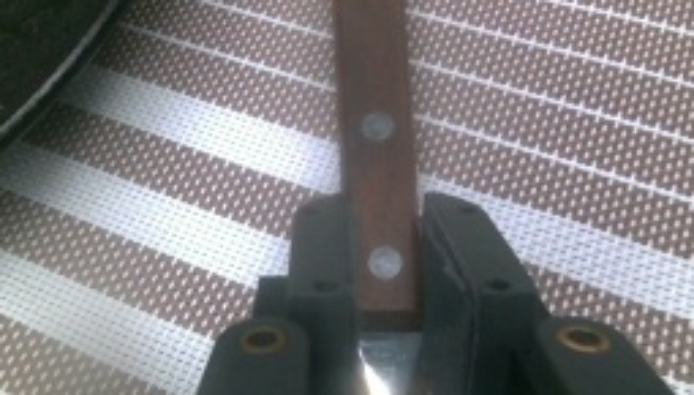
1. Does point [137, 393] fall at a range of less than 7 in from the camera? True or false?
True
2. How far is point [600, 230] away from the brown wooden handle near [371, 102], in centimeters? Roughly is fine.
Just about 5 cm.
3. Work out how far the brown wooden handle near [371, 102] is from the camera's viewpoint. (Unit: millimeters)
Roughly 102 mm.
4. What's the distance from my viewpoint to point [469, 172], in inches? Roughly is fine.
Roughly 5 in.
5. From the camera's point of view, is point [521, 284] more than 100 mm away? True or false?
False
